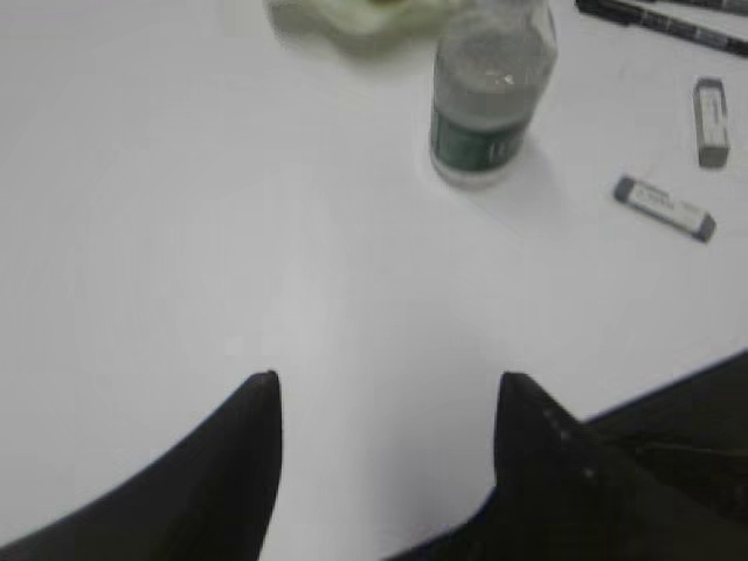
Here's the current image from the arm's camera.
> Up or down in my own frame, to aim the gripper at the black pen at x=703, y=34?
up
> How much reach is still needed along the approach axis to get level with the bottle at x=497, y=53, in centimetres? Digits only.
17.4
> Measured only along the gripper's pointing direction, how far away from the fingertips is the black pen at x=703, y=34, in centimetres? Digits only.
32.7
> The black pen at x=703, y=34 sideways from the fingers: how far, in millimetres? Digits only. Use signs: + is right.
221
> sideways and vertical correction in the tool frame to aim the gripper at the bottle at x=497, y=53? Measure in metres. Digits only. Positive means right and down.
[0.052, -0.066]
